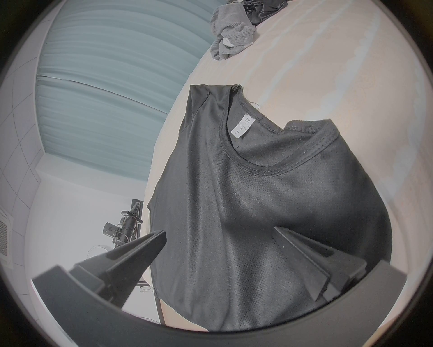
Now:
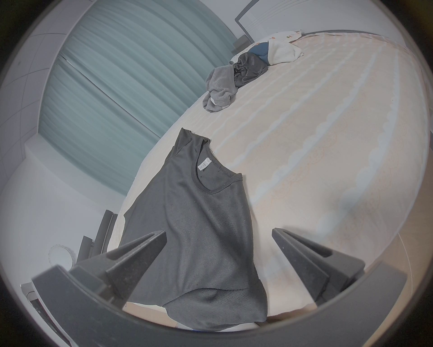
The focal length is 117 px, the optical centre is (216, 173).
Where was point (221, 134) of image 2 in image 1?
[263, 71]
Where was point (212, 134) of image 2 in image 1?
[244, 77]
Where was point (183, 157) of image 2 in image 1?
[203, 122]
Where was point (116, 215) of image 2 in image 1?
[141, 204]
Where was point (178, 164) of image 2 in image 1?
[198, 133]
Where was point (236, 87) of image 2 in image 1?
[253, 25]
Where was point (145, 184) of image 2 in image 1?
[162, 167]
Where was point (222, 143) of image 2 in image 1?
[275, 82]
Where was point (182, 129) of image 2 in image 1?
[191, 86]
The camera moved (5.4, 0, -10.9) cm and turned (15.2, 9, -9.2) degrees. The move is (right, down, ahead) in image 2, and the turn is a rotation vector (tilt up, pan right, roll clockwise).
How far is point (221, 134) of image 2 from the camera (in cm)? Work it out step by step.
Match in image 1: (263, 71)
Lens distortion: too large to triangulate
Depth: about 29.1 cm
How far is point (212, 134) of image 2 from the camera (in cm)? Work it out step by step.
Match in image 1: (244, 77)
Lens distortion: too large to triangulate
Depth: about 32.7 cm
